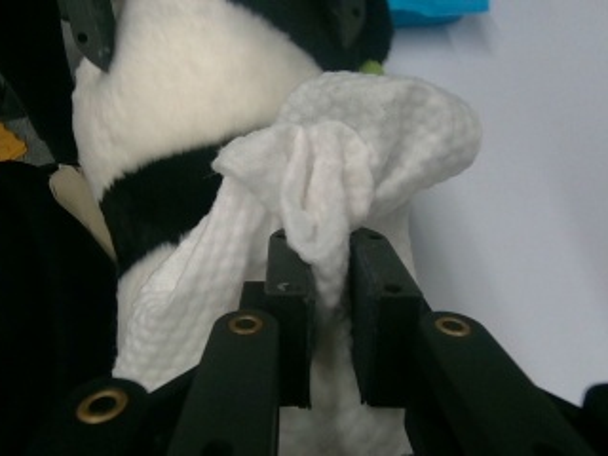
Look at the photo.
Between the spot at x=154, y=301 and the spot at x=489, y=67, the one that comes first in depth is the spot at x=154, y=301.
Of the spot at x=192, y=76 and the white cloth at pixel x=337, y=179, the more distant from the viewpoint is the spot at x=192, y=76.
The camera is separated from the spot at x=183, y=130 by 5.3 in.
The distance from the camera to the spot at x=16, y=181 is 13.6 in.
Between the spot at x=251, y=21 and the spot at x=29, y=160, the distance is 47.4 in.
Out of the spot at x=251, y=21 and the spot at x=29, y=160, the one further from the camera is the spot at x=29, y=160.
